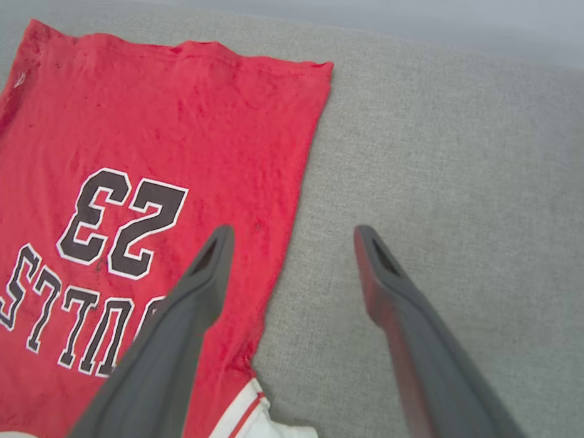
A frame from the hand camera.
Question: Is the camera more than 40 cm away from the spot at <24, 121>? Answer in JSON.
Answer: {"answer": false}

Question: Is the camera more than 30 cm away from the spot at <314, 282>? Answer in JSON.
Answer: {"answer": false}

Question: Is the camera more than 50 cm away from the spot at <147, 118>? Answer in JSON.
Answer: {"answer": false}

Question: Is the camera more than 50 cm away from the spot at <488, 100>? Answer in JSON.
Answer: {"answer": false}

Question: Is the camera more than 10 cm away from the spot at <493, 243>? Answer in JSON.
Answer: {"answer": true}

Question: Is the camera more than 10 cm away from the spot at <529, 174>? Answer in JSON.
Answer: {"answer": true}

